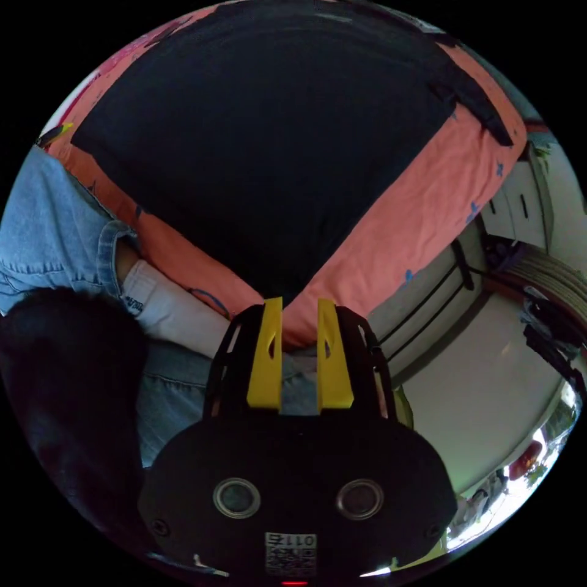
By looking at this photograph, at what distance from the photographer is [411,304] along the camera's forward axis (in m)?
1.120

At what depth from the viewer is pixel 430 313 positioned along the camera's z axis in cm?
116.8

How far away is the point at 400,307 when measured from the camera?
112.1 cm

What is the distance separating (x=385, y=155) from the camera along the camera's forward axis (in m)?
0.185

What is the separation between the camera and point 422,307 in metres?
1.133
